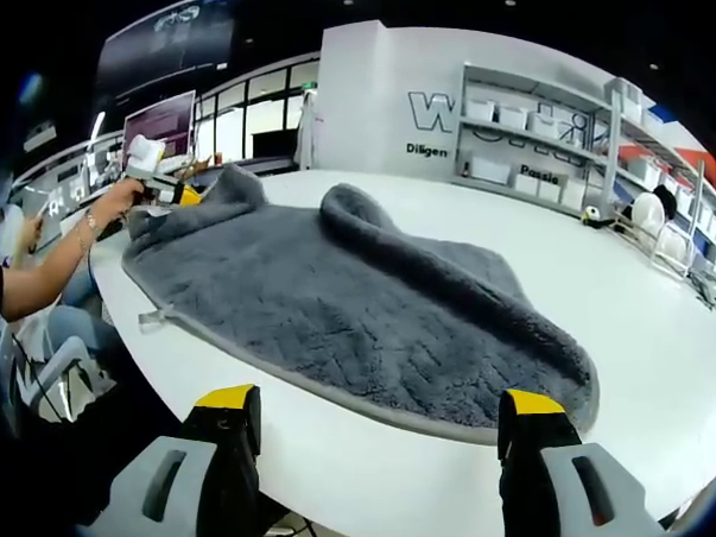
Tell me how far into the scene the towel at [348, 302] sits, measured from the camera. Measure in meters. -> ~0.211 meters
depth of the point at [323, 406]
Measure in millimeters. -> ~125 millimeters
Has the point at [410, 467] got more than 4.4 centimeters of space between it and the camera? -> yes
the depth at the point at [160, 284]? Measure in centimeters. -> ~21.3 centimeters
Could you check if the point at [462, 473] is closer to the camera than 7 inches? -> yes
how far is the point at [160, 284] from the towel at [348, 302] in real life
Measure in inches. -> ~8.2 inches
